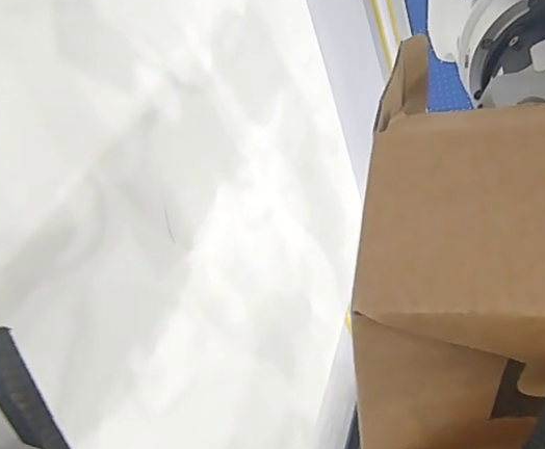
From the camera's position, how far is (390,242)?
121mm

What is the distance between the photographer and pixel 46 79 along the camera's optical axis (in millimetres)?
263

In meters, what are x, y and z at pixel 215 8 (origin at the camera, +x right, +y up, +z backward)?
(-0.041, 0.155, -0.409)

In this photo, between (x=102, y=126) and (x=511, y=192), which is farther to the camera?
(x=102, y=126)

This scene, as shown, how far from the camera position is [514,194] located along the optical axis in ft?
0.418

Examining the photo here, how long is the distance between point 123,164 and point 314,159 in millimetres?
293

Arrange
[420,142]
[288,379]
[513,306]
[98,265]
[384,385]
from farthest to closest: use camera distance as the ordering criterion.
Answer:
[288,379]
[98,265]
[420,142]
[384,385]
[513,306]

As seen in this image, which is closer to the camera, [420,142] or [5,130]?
[420,142]

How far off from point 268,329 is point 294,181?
15.5 centimetres

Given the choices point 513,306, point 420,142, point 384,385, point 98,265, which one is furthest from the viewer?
point 98,265

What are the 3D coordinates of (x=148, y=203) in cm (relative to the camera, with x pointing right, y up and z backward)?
(-7.4, 1.2, -31.5)

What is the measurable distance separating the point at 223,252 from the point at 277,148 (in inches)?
5.52

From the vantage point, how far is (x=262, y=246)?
0.441 meters

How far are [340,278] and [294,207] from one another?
145 millimetres

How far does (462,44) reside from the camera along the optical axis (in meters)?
0.281

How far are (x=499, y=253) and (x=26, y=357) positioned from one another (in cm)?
20.7

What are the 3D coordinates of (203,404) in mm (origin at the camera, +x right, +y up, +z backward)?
(-50, -125, -338)

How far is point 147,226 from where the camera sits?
1.023ft

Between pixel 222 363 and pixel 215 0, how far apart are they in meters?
0.268

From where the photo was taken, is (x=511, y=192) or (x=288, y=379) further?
(x=288, y=379)

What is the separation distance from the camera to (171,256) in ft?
1.080

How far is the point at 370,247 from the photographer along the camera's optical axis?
12.1 cm

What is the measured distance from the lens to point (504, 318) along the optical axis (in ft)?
0.326
